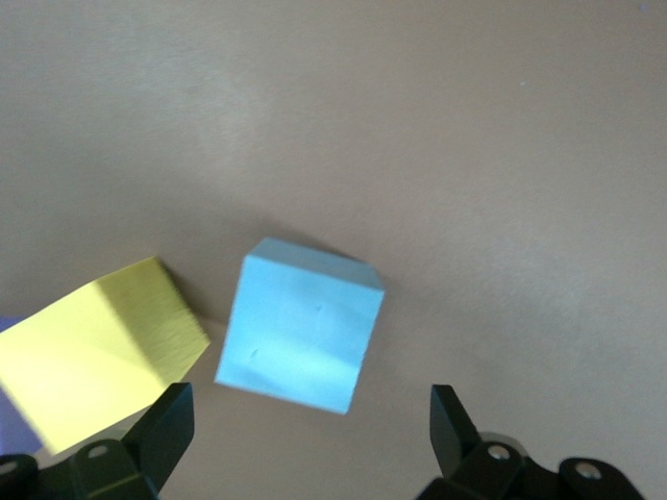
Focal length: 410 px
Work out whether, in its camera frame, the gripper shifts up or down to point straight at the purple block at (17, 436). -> Down
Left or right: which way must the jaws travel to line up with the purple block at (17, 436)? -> Left
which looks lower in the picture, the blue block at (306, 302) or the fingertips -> The fingertips
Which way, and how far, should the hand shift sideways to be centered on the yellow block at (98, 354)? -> Left: 9.4 cm
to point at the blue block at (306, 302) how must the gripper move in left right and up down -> Left: 0.3 cm / up: 4.0 cm
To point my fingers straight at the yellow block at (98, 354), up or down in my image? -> Up
